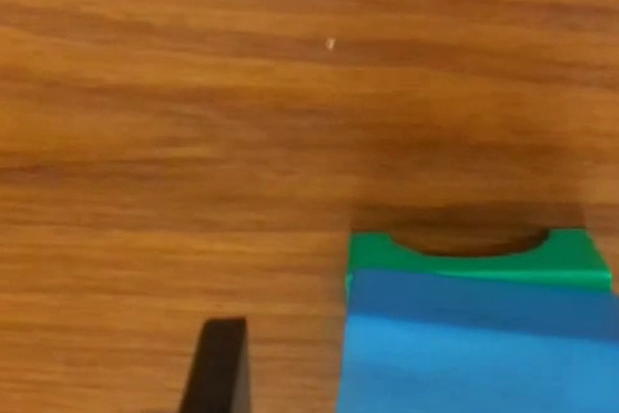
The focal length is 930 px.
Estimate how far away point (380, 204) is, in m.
0.24
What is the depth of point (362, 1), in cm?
22.4
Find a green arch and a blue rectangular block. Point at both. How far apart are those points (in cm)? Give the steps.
Green arch: pixel (573, 256), depth ≈ 22.1 cm
Blue rectangular block: pixel (492, 370), depth ≈ 18.8 cm
Gap across the image ≈ 3.3 cm
Depth gap = 22.1 - 18.8 = 3.3 cm
Straight-line distance = √(gap across the image² + depth gap²) = √(3.3² + 3.3²) = 4.7 cm
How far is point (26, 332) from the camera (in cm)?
26.0
